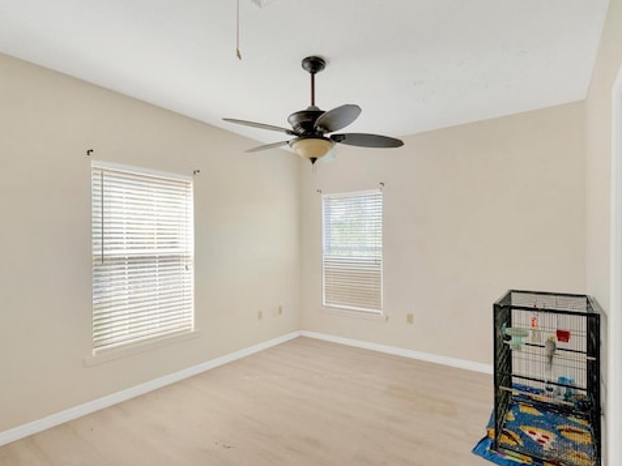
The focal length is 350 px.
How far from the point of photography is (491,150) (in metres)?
3.69

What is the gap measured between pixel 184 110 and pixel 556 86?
3.40m

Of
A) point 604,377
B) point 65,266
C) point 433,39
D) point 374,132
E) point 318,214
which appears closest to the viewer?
point 604,377

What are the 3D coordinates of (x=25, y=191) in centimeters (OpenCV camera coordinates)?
(-210, -30, 266)

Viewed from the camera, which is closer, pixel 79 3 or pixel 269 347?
pixel 79 3

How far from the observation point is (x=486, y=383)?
3.35 metres

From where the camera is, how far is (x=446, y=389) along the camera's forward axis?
3.22 m

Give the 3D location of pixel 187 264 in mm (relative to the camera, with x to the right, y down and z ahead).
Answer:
(-1312, 344, 3755)

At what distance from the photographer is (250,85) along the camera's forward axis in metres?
3.01

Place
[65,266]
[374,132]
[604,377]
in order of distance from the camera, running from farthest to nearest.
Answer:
[374,132], [65,266], [604,377]

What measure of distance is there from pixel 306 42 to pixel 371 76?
0.69 m

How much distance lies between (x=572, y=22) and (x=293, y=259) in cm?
389

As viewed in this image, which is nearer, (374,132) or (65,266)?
(65,266)

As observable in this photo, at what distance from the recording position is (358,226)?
4.68 meters

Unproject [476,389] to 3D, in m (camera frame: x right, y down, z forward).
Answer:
(1.58, 1.50, 3.21)

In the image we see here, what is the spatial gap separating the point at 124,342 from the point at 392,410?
2464 mm

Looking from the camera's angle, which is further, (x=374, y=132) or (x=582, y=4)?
(x=374, y=132)

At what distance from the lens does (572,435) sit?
92.0 inches

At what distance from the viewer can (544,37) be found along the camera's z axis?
228 centimetres

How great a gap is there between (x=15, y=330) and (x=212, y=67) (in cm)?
242

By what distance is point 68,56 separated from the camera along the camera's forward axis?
8.62 feet

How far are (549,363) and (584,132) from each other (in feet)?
6.93

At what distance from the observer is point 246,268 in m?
4.39
